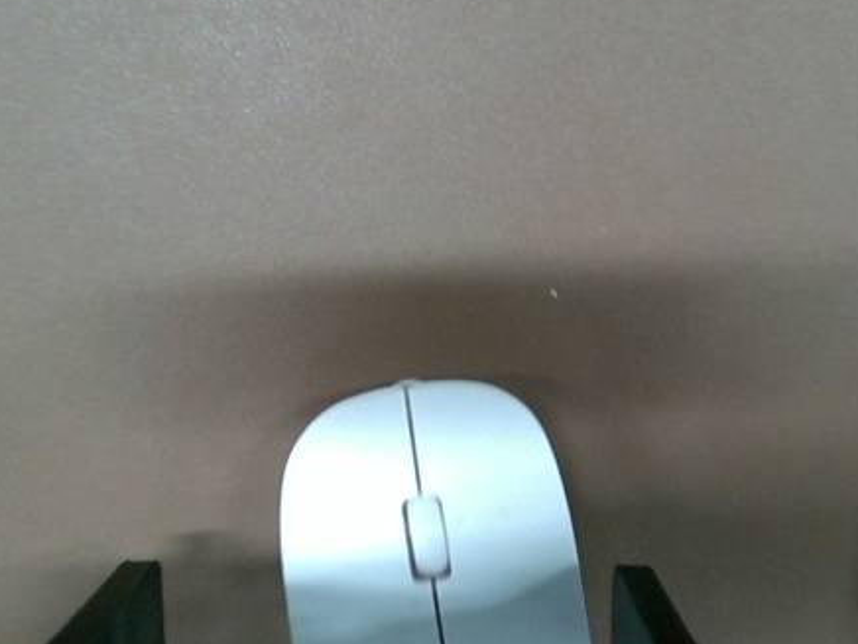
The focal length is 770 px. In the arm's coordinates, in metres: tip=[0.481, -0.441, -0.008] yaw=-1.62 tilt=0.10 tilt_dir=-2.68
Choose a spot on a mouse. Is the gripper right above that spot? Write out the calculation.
Mouse: pixel (437, 611)
Where the gripper would land: (389, 582)
Offset right in the picture ≈ 0.010 m
Offset up in the picture ≈ 0.001 m
Picture right, in the arm's axes = (cos(yaw), sin(yaw)) = (cos(-1.62), sin(-1.62)) = (-0.049, -0.999)
Picture up, in the arm's axes = (-sin(yaw), cos(yaw)) = (0.999, -0.049)
Move = offset right × picture right + offset up × picture up = 0.010 × (-0.049, -0.999) + 0.001 × (0.999, -0.049) = (0.001, -0.010) m
Target = tip + move = (0.481, -0.441) + (0.001, -0.010) = (0.482, -0.451) m
Distance to move = √(0.001² + (-0.010)²) = 0.010 m
Lined up (within 0.02 m)? 0.010 < 0.02, so yes
